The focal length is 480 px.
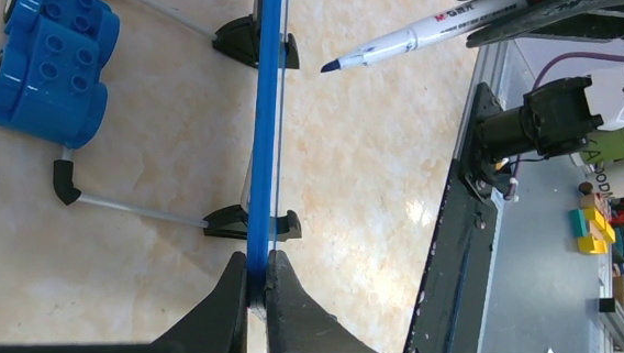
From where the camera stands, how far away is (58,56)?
0.229 meters

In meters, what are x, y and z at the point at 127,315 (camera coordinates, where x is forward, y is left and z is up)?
(0.269, 0.110, -0.082)

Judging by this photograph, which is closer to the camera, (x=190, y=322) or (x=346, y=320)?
(x=190, y=322)

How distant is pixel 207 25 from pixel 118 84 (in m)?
0.101

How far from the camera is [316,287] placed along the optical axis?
395 millimetres

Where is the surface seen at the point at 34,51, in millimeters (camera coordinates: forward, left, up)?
(222, 136, 62)

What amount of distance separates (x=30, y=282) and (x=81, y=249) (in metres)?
0.033

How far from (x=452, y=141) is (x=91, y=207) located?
49.5 cm

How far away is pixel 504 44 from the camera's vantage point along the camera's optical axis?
87.9 centimetres

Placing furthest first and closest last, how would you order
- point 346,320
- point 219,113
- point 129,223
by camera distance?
point 346,320 > point 219,113 > point 129,223

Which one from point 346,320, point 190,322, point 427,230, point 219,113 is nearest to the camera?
point 190,322

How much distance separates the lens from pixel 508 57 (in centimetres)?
87.7

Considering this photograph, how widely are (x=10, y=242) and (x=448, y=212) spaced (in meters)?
0.483

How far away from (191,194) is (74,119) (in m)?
0.106

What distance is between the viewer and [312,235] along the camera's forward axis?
405 mm

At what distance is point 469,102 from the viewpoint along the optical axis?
2.339 ft

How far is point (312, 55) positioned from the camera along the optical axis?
465 mm

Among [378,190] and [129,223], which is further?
[378,190]

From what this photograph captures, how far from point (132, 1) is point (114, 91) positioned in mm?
72

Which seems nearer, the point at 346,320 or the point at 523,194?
the point at 346,320

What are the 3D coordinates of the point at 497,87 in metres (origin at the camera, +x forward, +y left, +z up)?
(0.804, -0.293, 0.141)

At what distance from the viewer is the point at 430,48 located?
66.0 cm

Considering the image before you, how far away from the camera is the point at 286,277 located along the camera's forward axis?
118mm
